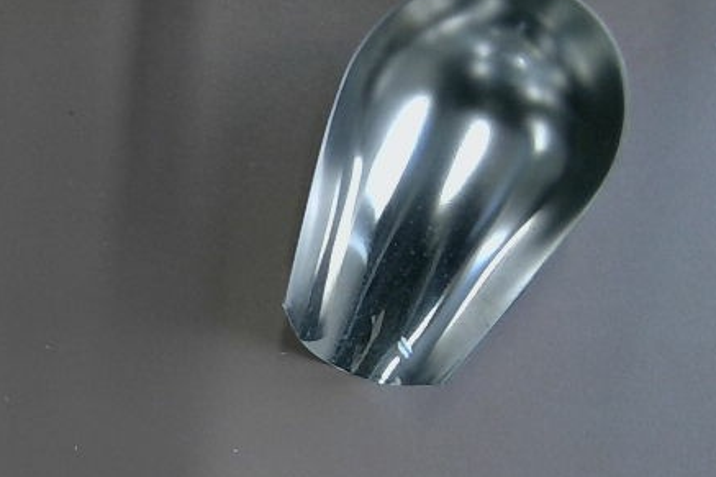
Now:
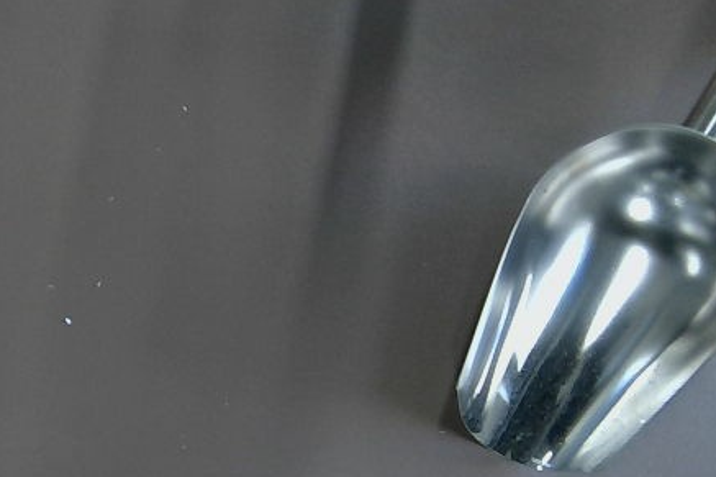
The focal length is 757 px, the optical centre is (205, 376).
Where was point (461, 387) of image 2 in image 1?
[288, 304]
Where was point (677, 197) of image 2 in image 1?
[521, 57]
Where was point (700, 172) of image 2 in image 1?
[544, 26]
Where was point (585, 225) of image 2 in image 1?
[419, 99]
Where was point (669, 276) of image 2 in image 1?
[516, 151]
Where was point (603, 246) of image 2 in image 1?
[441, 122]
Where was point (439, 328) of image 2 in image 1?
[273, 236]
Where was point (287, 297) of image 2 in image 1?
[100, 216]
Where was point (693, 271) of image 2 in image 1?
[542, 143]
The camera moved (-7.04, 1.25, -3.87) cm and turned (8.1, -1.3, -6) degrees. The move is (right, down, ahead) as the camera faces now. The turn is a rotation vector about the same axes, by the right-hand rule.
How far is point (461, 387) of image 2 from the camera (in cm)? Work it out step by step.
In image 1: (288, 304)
Lens distortion: small
Without the rotation = (288, 304) rotated by (-8.1, 1.3, 6) degrees = (307, 421)
Disparity in x = 307 - 461 = -154 px
Pixels from centre = 307 - 205 = 102 px
Depth = (focal length × move right - pixels from centre × move ahead) / disparity = (757 × (-7.04) - 102 × (-3.87)) / (-154) = (-5329.28 - (-394.74)) / (-154) = -4934.54 / (-154) = 32.0 cm
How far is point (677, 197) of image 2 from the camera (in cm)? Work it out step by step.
In image 1: (521, 57)
Lens distortion: small
Without the rotation = (521, 57) rotated by (-8.1, 1.3, 6) degrees = (552, 208)
Disparity in x = 552 - 677 = -125 px
Pixels from centre = 552 - 205 = 347 px
Depth = (focal length × move right - pixels from centre × move ahead) / disparity = (757 × (-7.04) - 347 × (-3.87)) / (-125) = (-5329.28 - (-1342.89)) / (-125) = -3986.39 / (-125) = 31.9 cm
